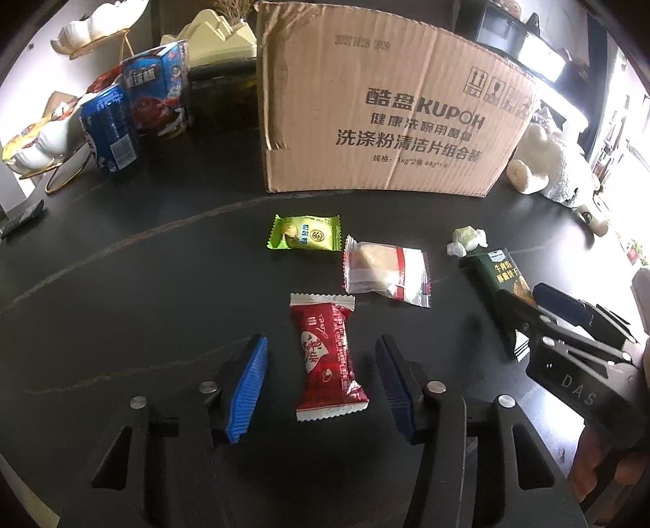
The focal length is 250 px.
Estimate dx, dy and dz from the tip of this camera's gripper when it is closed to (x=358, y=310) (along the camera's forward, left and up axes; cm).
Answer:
(1.7, -2.2, 1.4)

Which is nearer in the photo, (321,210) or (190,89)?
(321,210)

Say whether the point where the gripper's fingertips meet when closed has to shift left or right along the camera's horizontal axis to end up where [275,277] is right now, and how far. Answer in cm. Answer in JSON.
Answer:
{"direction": "left", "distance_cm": 2.9}

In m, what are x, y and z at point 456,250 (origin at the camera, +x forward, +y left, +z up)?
(0.171, -0.103, 0.019)

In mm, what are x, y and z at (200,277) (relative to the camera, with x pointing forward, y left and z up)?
(151, 80, -1)

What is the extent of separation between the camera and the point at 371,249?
160 mm

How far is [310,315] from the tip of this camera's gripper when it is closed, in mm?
17

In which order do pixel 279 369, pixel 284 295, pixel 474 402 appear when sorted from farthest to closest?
1. pixel 284 295
2. pixel 279 369
3. pixel 474 402

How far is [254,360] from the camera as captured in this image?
0.097 meters

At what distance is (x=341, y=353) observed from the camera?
11.6 centimetres

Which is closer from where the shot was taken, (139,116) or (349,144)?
(349,144)

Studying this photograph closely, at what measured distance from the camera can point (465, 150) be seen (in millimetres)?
169

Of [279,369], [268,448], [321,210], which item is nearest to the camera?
[268,448]

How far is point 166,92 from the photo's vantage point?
20.0 cm

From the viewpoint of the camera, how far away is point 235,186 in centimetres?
20.1

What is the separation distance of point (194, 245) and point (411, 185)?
0.614 ft

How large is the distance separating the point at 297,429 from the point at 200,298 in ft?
0.315

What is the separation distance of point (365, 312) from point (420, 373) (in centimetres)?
6.4

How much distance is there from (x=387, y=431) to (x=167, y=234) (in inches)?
7.95

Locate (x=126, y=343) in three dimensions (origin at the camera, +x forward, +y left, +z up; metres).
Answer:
(0.120, 0.125, -0.043)

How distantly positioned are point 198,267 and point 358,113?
150 millimetres

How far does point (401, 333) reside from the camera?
14.1 cm

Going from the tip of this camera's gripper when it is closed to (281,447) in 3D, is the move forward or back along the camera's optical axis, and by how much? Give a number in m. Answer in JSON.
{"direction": "back", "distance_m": 0.029}

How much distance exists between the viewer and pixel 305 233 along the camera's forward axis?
15.9cm

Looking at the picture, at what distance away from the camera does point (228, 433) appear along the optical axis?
0.059 m

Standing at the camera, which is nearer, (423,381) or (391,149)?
(423,381)

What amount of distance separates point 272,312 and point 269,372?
0.115 ft
